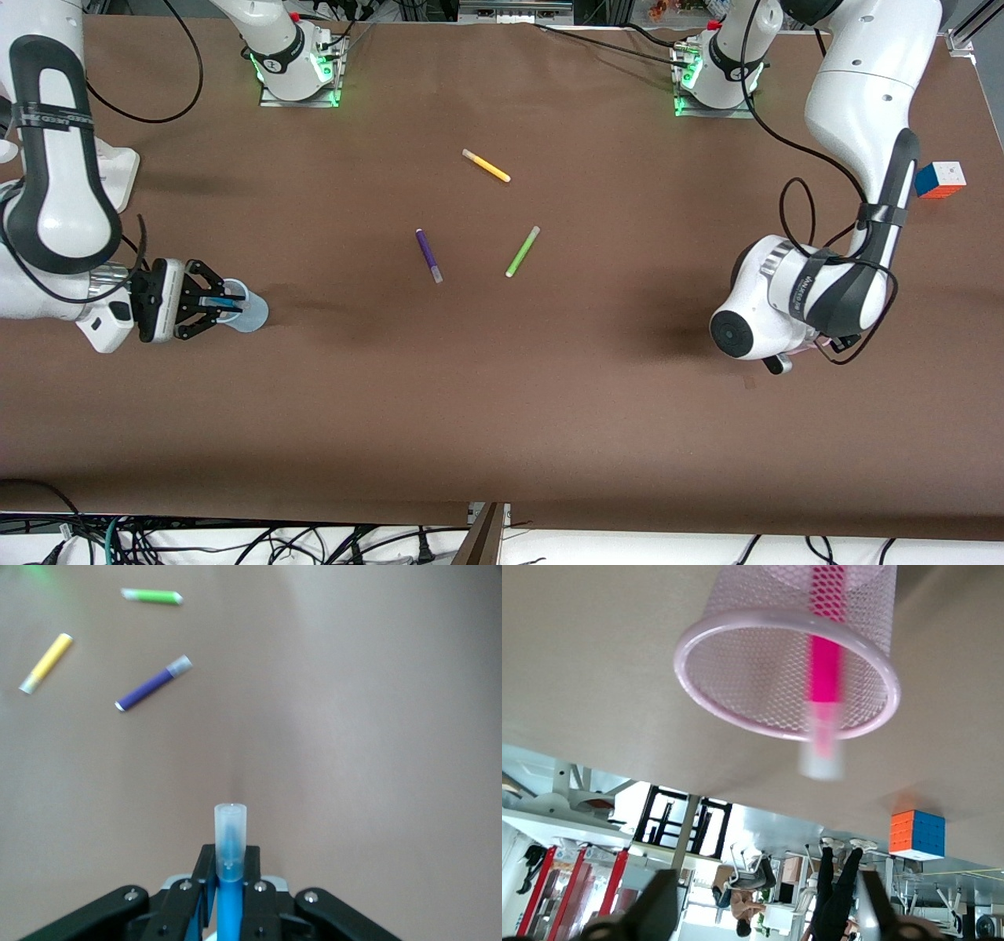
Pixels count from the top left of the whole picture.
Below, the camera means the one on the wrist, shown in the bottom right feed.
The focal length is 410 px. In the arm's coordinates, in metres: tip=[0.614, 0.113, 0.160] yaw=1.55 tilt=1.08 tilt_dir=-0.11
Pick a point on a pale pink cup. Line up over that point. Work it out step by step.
Pale pink cup: pixel (761, 642)
Where the gripper would land: (798, 715)
Gap right in the picture ≈ -0.024 m
Gap up in the picture ≈ 0.005 m
Picture right, in the arm's axes = (cos(yaw), sin(yaw)) = (cos(1.55), sin(1.55)) = (0.021, 1.000)
Picture up, in the arm's axes = (-sin(yaw), cos(yaw)) = (-1.000, 0.021)
Move = gap right * picture right + gap up * picture up = -0.024 * (0.021, 1.000) + 0.005 * (-1.000, 0.021) = (-0.006, -0.024) m
Target = tip + move = (0.614, 0.113) + (-0.006, -0.024) = (0.608, 0.089) m
Distance to move = sqrt((-0.006)^2 + (-0.024)^2) = 0.025 m
Lined up before the move (within 0.02 m)? 0.025 >= 0.02, so no
